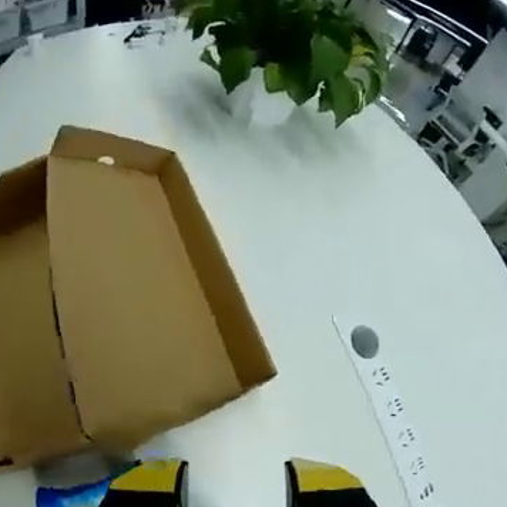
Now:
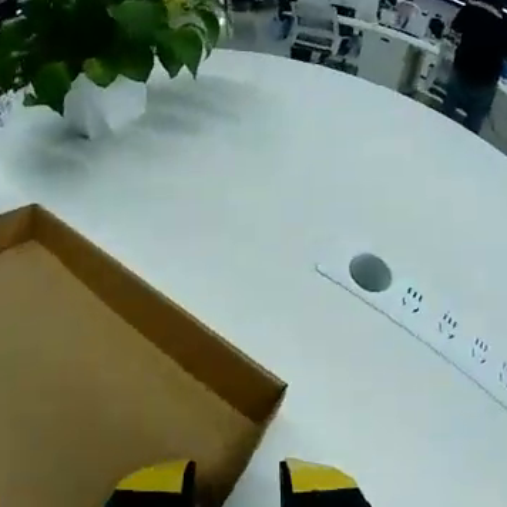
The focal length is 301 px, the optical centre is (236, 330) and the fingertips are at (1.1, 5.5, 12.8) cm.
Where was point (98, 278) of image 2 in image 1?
[198, 237]
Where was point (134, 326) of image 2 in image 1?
[200, 284]
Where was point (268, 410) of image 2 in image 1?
[253, 383]
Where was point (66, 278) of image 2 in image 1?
[168, 220]
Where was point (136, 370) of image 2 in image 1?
[186, 319]
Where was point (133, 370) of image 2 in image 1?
[184, 318]
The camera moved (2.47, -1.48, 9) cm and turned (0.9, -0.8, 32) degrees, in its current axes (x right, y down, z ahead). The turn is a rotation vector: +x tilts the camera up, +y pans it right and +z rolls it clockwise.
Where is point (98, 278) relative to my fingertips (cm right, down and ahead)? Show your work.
In image 1: (198, 237)
Lens distortion: too large to triangulate
Depth ~ 21.8 cm
Right of the camera ~ -10.8 cm
Down from the camera ~ -4.2 cm
Offset = (right, down, depth) - fingertips = (-10.8, -4.2, 21.8) - (1.1, 5.5, 12.8) = (-11.9, -9.7, 9.0) cm
Between the fingers? no
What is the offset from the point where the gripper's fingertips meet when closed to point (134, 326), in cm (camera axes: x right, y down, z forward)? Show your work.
In image 1: (200, 284)
Lens distortion: small
Without the rotation = (200, 284) rotated by (-0.9, 0.8, -32) degrees = (187, 313)
Shift in x = 187 - 134 = 53 px
Pixels from centre = 187 - 236 = -49 px
Depth = (focal length * move right - pixels from centre * move ahead) / shift = (301 * 2.47 - (-49) * 9) / 53 = (743.47 - (-441)) / 53 = 1184.47 / 53 = 22.3 cm
Right of the camera ~ -7.8 cm
Down from the camera ~ -0.3 cm
Offset = (right, down, depth) - fingertips = (-7.8, -0.3, 22.3) - (1.1, 5.5, 12.8) = (-8.9, -5.8, 9.5) cm
Between the fingers? no
